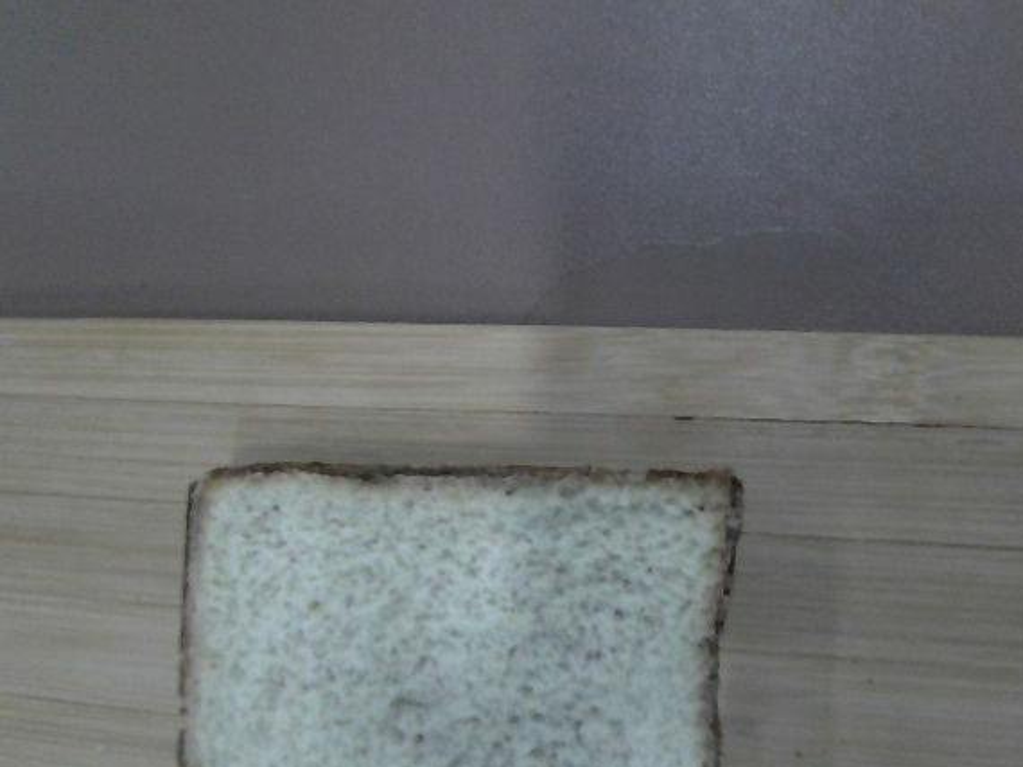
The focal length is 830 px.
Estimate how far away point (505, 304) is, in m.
0.197
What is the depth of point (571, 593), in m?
0.154
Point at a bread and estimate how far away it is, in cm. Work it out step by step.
Pixel: (444, 663)
Opposite edges: (181, 663), (716, 667)
Size in pixels = sqrt((716 - 181)^2 + (667 - 663)^2) = 535 px
True size: about 10.3 cm
Depth = focal length * true size / size in pixels = 830 * 10.3 / 535 = 16.0 cm
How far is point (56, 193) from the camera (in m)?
0.223
